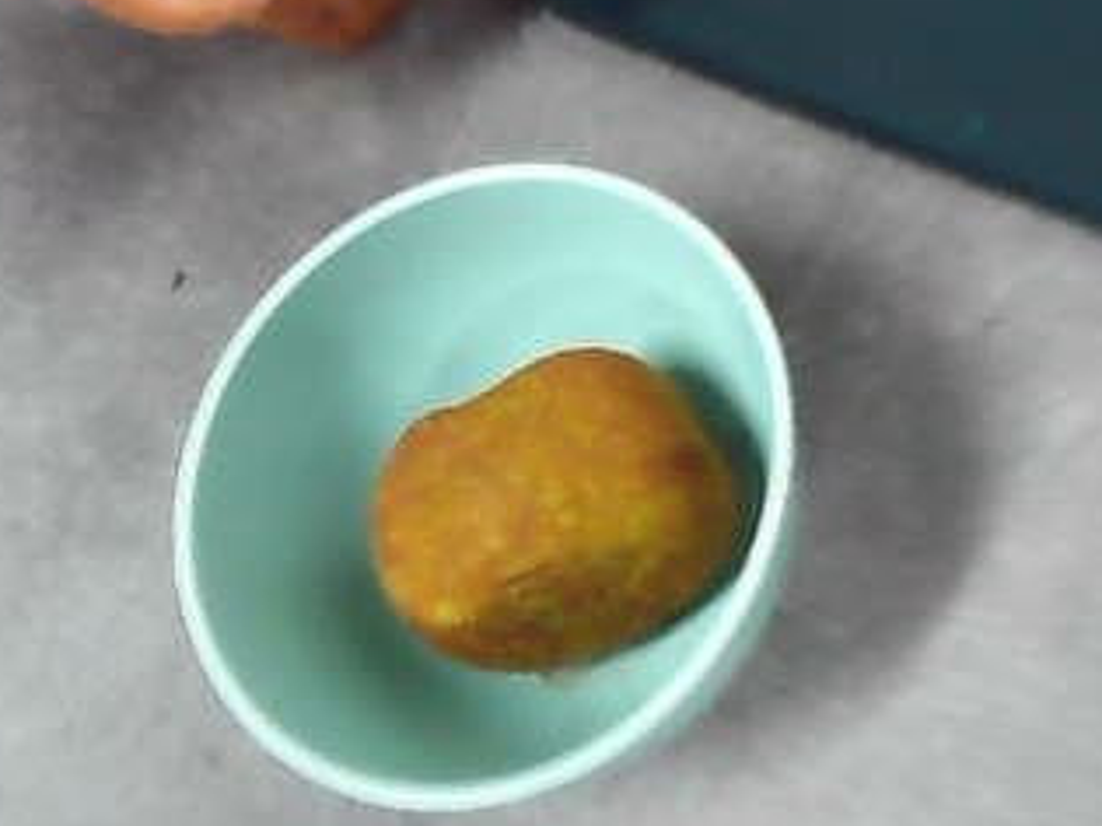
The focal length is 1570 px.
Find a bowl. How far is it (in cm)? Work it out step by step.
Pixel: (488, 267)
Edge pixels: (484, 169), (484, 806)
Size in the image = 806 − 169 = 637 px
True size ≈ 11.9 cm
Distance = focal length × true size ÷ size in the image = 1570 × 11.9 ÷ 637 = 29.3 cm
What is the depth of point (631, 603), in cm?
29.2
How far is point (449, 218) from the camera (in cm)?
30.2
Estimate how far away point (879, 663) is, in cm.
30.1
